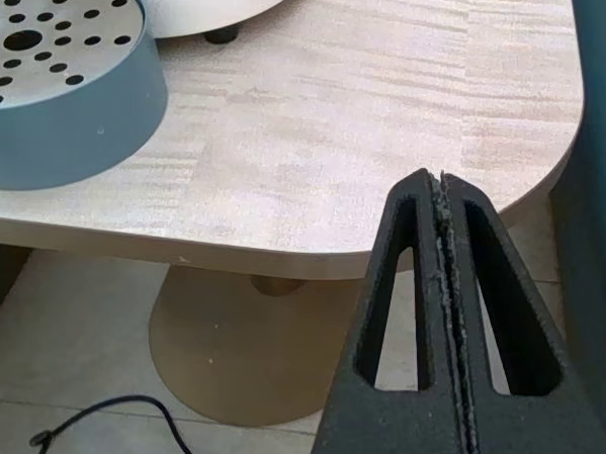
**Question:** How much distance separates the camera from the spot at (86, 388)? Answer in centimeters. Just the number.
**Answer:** 108.0

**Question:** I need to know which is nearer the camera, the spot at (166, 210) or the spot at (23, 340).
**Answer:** spot at (166, 210)

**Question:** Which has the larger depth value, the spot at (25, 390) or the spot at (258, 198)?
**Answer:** spot at (25, 390)

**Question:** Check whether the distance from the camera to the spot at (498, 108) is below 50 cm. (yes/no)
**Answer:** Yes.

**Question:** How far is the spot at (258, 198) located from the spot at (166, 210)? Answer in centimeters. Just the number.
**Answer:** 4.3

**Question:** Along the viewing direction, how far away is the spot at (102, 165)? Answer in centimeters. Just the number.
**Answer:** 33.3

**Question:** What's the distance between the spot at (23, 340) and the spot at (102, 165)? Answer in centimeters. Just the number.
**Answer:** 92.1

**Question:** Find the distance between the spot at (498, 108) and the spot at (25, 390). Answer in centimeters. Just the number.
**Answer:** 97.0

